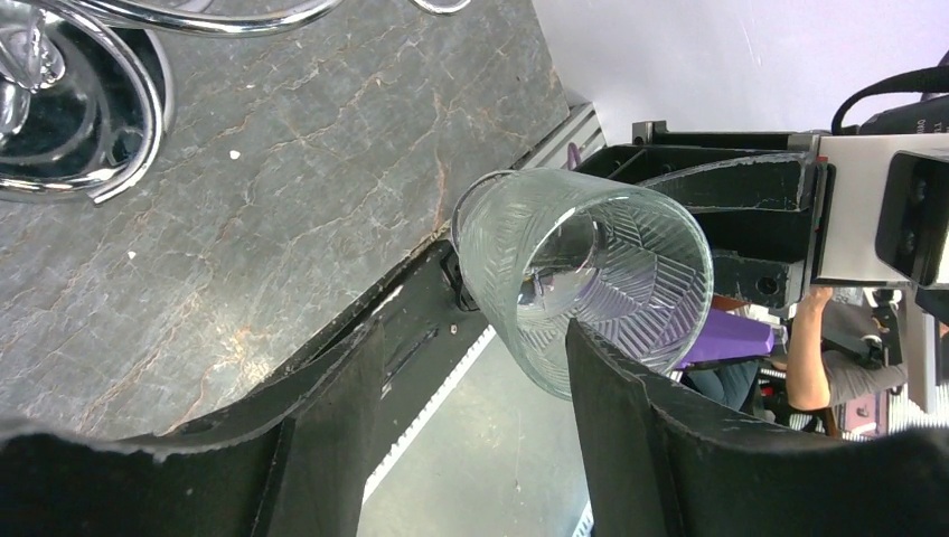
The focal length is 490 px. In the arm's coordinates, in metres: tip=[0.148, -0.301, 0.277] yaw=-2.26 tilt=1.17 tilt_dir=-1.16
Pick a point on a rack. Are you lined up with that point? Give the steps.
Rack: pixel (134, 112)
Where the gripper would land if lowered straight down: (190, 318)
Error right in the image ≈ -0.042 m
Error up in the image ≈ 0.127 m
Image right, in the arm's axes = (cos(yaw), sin(yaw)) = (cos(-2.26), sin(-2.26)) = (-0.636, -0.772)
Image up, in the arm's axes = (-sin(yaw), cos(yaw)) = (0.772, -0.636)
Move = error right * image right + error up * image up = -0.042 * (-0.636, -0.772) + 0.127 * (0.772, -0.636) = (0.125, -0.048) m
New position = tip + move = (0.148, -0.301) + (0.125, -0.048) = (0.273, -0.349) m
Length of the move = sqrt(0.125^2 + (-0.048)^2) = 0.134 m
Lined up (within 0.02 m)? 0.134 >= 0.02, so no
